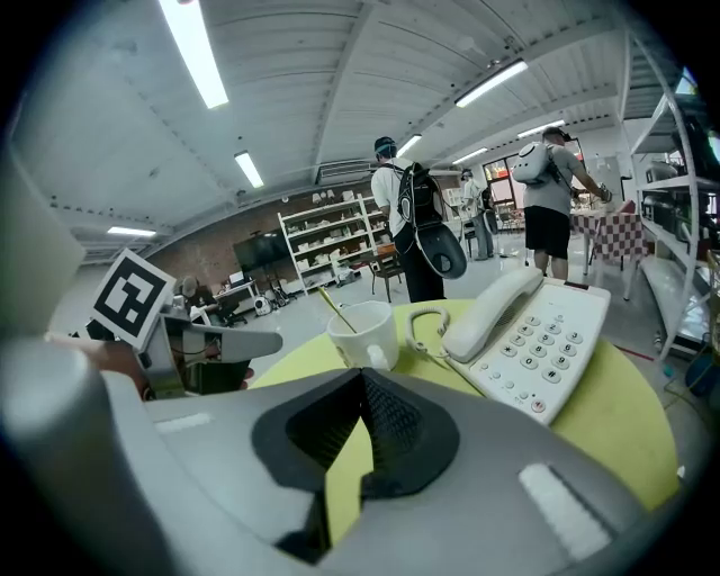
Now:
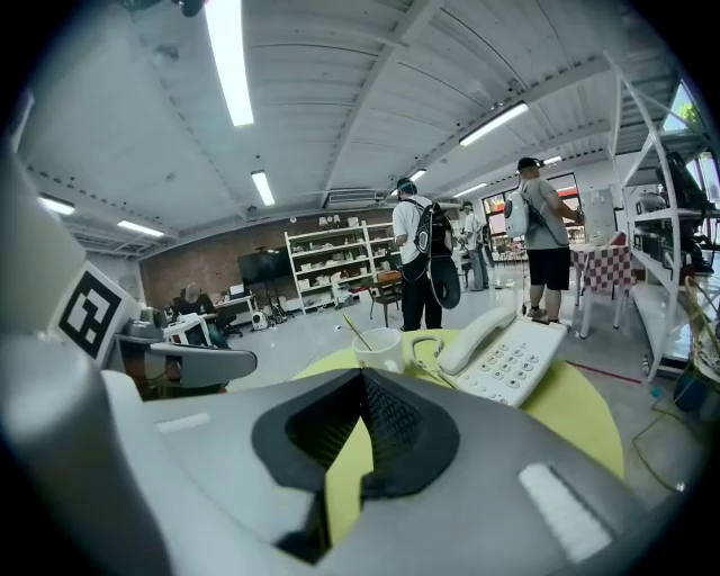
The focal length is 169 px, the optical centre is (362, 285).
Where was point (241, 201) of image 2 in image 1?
[229, 187]
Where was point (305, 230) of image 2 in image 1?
[299, 208]
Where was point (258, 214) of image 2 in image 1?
[248, 198]
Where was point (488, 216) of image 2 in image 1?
[490, 183]
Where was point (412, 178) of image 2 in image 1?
[405, 143]
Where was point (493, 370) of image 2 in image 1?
[520, 355]
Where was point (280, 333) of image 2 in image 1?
[284, 316]
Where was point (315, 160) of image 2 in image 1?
[301, 134]
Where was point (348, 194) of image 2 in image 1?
[340, 166]
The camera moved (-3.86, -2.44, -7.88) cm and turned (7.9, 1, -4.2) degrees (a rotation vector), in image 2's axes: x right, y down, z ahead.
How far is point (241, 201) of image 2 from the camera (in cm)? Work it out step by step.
Same point in image 1: (229, 187)
Lens distortion: too large to triangulate
Estimated depth ≈ 295.7 cm
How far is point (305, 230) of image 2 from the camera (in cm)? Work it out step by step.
Same point in image 1: (299, 208)
Lens distortion: small
Without the rotation = (299, 208) rotated by (-7.9, -1, 4.2) degrees = (304, 230)
Disparity in x = 304 - 305 = -1 px, too small to triangulate
Estimated depth ≈ 403.0 cm
